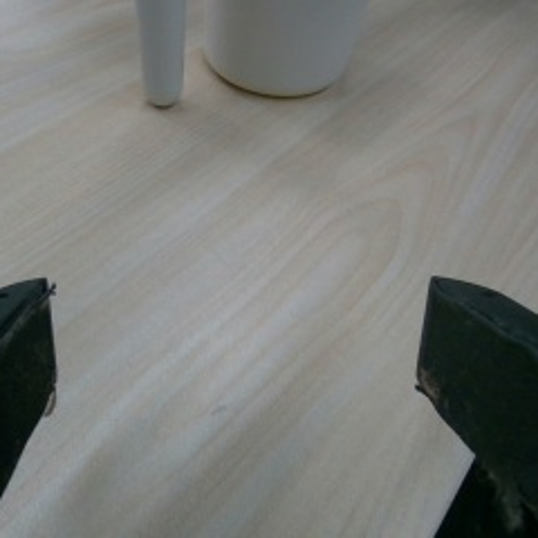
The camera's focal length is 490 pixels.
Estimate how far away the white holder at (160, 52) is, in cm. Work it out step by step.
Real span ≈ 1.6 cm
Edge pixels: (142, 53), (182, 53)
Span in the image = 182 - 142 = 40 px
Distance from the camera = focal length * real span / span in the image = 490 * 1.6 / 40 = 19.6 cm
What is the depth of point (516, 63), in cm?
25.6
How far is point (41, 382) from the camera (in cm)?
9.1
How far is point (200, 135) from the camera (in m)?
0.205
